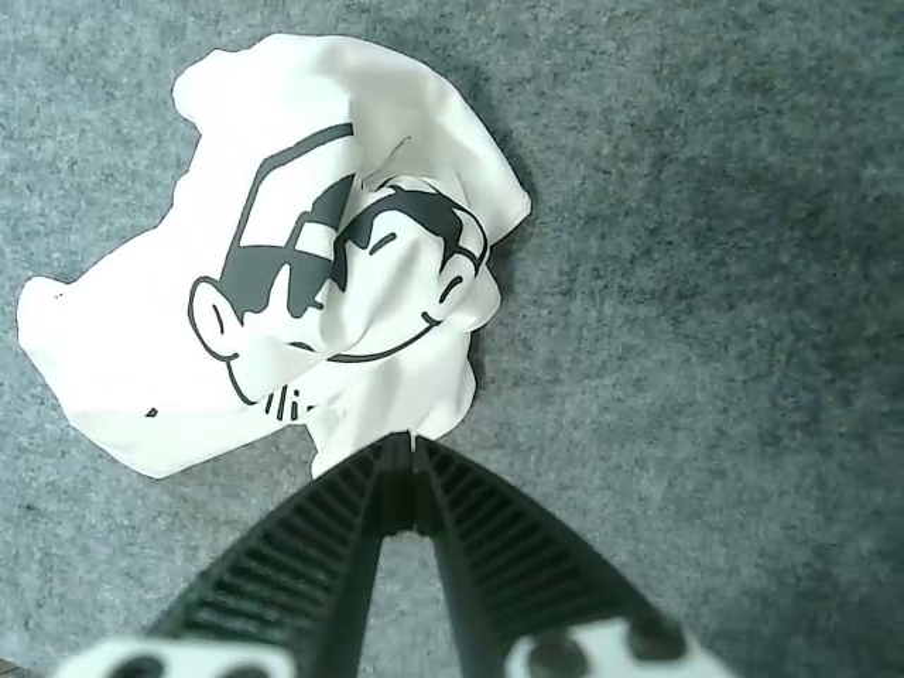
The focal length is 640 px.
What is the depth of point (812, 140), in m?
0.234
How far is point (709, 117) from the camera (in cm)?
23.9
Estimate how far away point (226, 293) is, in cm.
19.1
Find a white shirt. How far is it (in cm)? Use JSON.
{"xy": [283, 226], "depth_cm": 17.9}
